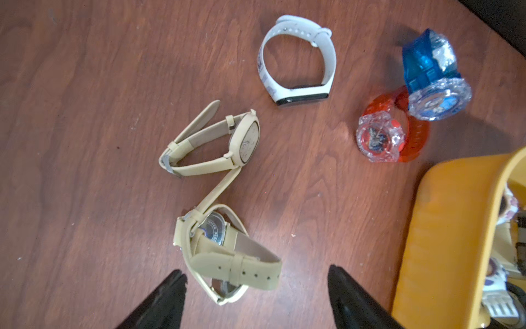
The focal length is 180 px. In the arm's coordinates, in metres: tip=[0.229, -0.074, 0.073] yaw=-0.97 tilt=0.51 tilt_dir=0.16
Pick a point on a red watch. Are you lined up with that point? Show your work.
Red watch: pixel (381, 137)
Where the gripper would land: (257, 263)
Gap right in the image ≈ 0.111 m
Gap up in the image ≈ 0.073 m
Image right, in the arm's axes = (cos(yaw), sin(yaw)) = (cos(-0.97), sin(-0.97)) = (0.565, -0.825)
Image up, in the arm's axes = (-sin(yaw), cos(yaw)) = (0.825, 0.565)
Move = gap right × image right + gap up × image up = 0.111 × (0.565, -0.825) + 0.073 × (0.825, 0.565) = (0.123, -0.050) m
Goal = tip + move = (0.229, -0.074) + (0.123, -0.050) = (0.352, -0.124) m
Distance to move = √(0.123² + (-0.050)²) = 0.133 m
Lined up (within 0.02 m)? 0.133 ≥ 0.02, so no
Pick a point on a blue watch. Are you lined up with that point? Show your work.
Blue watch: pixel (435, 85)
Where the gripper would land: (257, 263)
Gap right in the image ≈ 0.141 m
Gap up in the image ≈ 0.109 m
Image right, in the arm's axes = (cos(yaw), sin(yaw)) = (cos(-0.97), sin(-0.97)) = (0.565, -0.825)
Image up, in the arm's axes = (-sin(yaw), cos(yaw)) = (0.825, 0.565)
Move = gap right × image right + gap up × image up = 0.141 × (0.565, -0.825) + 0.109 × (0.825, 0.565) = (0.170, -0.055) m
Goal = tip + move = (0.229, -0.074) + (0.170, -0.055) = (0.399, -0.129) m
Distance to move = √(0.170² + (-0.055)²) = 0.179 m
Lined up (within 0.02 m)? 0.179 ≥ 0.02, so no
